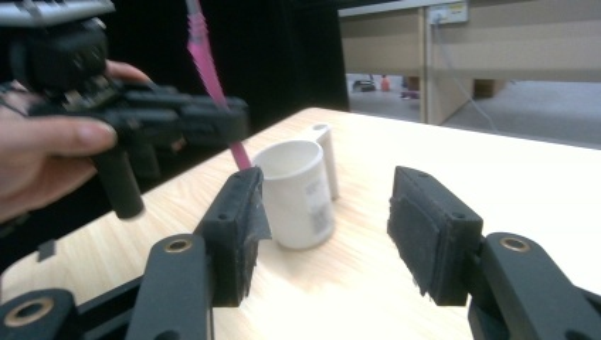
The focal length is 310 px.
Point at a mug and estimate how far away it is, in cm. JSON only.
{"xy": [299, 191], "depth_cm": 28.7}
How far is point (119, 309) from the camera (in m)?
0.062
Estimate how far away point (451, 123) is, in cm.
187.8
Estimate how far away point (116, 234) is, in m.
0.430
